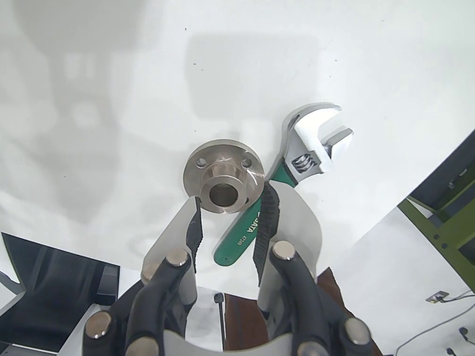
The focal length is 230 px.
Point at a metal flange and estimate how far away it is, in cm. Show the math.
Pixel: (222, 174)
Endpoints: (212, 212), (236, 141)
Apparent size = sqrt((236 - 212)^2 + (212 - 141)^2) = 75 px
Physical size: about 4.9 cm
Depth = focal length * physical size / apparent size = 230 * 4.9 / 75 = 15.0 cm
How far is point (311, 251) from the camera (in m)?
0.09
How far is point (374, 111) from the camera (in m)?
0.13
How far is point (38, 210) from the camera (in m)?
0.18
